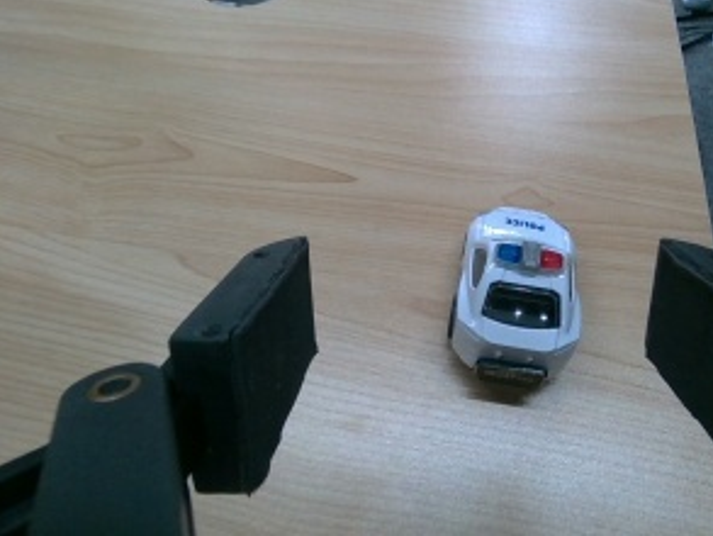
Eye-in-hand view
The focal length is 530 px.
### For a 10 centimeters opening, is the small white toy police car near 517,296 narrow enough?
yes

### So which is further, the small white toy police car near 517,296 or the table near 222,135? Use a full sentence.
Comparing the table near 222,135 and the small white toy police car near 517,296, the more distant object is the table.

